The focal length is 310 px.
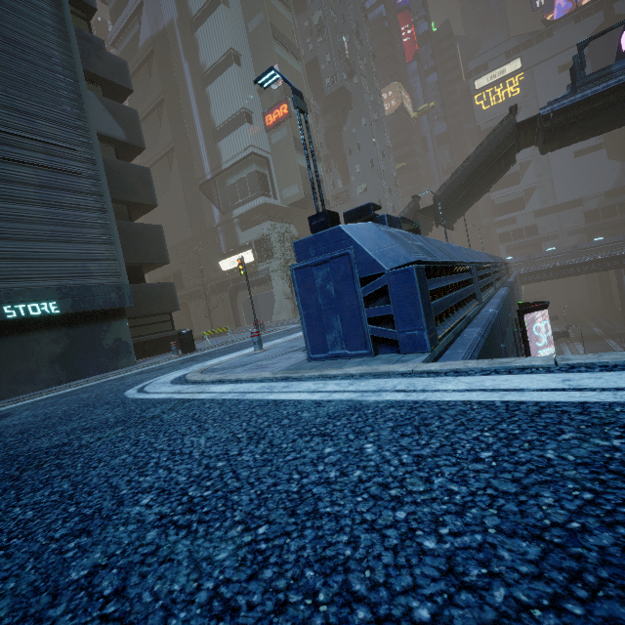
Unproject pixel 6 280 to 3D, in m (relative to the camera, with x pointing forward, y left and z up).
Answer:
(8.81, 8.63, 0.90)

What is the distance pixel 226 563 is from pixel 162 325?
16.5m

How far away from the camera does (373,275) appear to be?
454 cm

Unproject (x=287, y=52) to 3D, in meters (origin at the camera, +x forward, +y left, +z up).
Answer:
(35.03, 2.79, 29.17)

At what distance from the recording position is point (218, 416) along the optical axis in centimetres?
319

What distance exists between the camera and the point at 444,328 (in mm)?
5027

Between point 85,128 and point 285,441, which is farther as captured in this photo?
point 85,128

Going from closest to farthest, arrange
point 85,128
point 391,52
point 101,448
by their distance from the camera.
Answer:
point 101,448 < point 85,128 < point 391,52

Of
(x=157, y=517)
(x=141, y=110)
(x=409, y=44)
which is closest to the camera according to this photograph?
(x=157, y=517)

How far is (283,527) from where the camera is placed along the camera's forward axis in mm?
1358

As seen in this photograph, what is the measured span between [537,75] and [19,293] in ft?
317

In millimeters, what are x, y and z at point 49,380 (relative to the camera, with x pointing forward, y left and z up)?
(9445, 7955, -2051)

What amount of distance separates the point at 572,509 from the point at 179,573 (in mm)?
1507

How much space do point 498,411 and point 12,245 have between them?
12.4 metres

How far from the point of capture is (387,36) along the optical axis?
6769cm

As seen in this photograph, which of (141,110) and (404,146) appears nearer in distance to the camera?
(141,110)

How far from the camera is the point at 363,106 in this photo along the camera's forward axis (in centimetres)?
4516

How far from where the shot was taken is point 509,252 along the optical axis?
74.8 meters

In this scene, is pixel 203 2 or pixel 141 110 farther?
pixel 141 110

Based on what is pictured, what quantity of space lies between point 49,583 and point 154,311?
1546 cm

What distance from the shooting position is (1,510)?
2.07 metres

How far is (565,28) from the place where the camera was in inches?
2534

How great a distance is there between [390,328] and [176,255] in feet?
137
